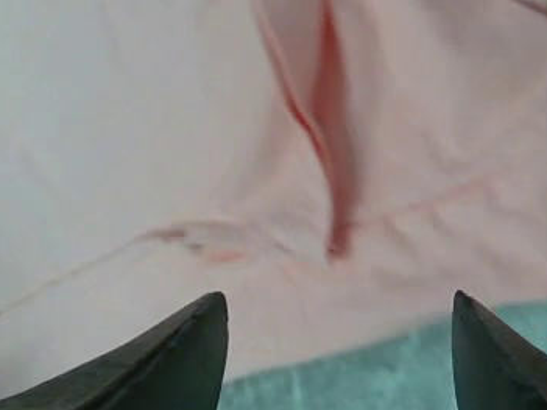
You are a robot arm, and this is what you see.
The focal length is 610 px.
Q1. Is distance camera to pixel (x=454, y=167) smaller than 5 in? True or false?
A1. False

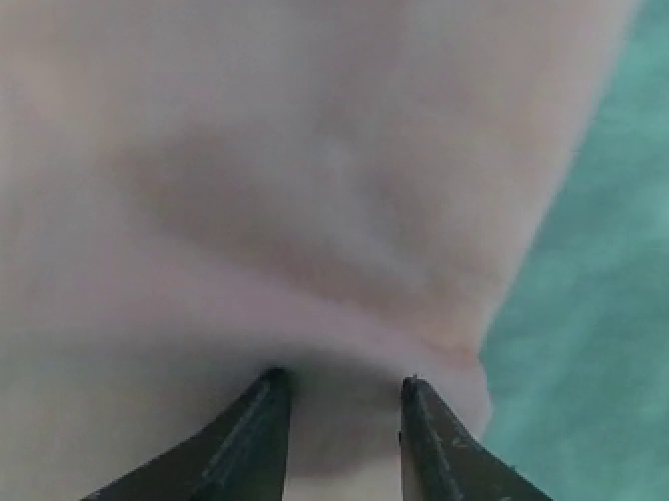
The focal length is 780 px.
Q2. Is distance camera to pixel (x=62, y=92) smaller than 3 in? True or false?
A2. False

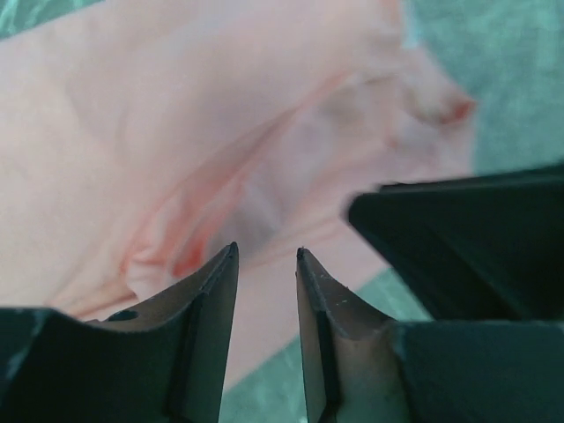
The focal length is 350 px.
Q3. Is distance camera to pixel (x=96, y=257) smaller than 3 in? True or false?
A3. False

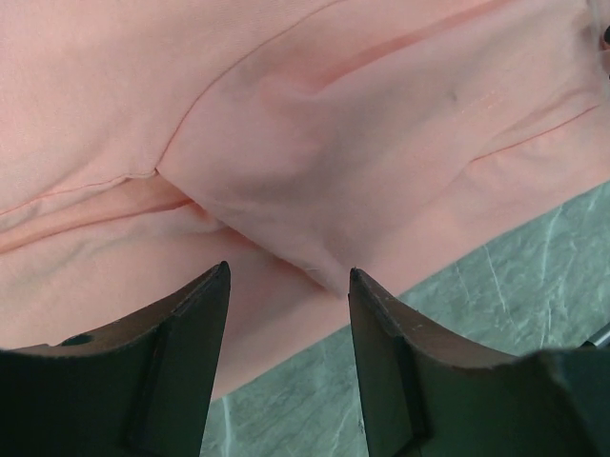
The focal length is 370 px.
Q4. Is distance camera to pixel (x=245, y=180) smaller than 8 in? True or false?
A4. True

